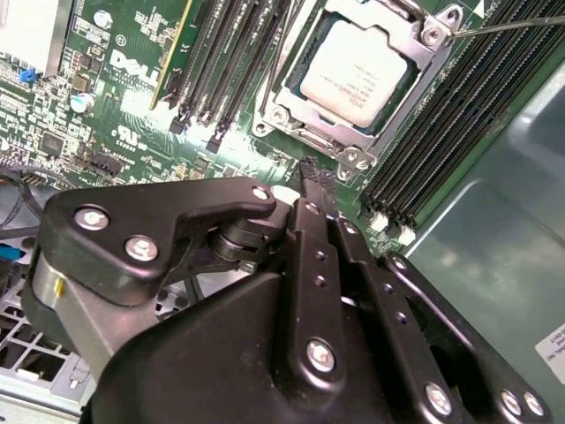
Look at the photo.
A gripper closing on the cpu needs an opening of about 43 millimetres.
